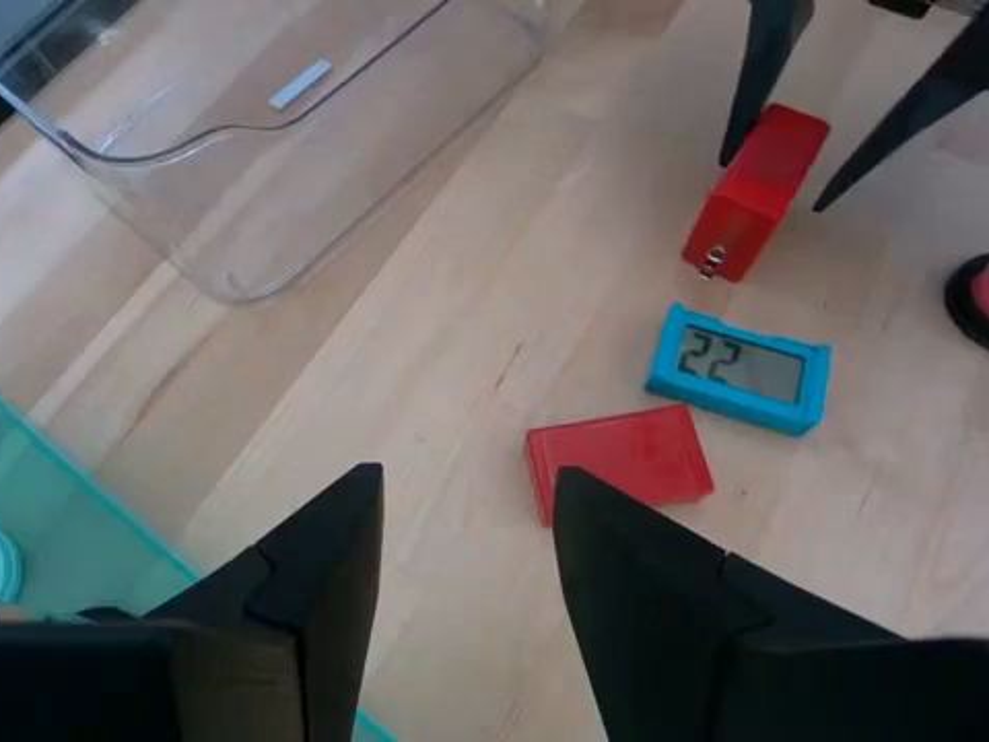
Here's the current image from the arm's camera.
width (the red block @ [757, 188]): 0.026 metres
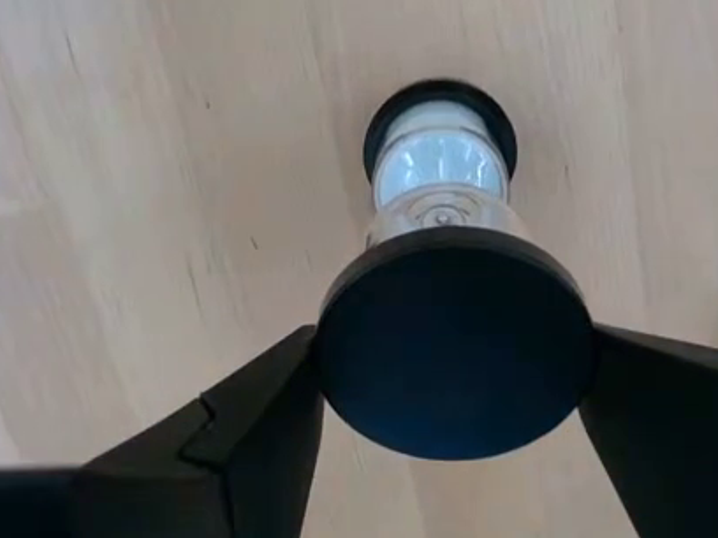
width (the black disc @ [456, 338]): 0.043 metres
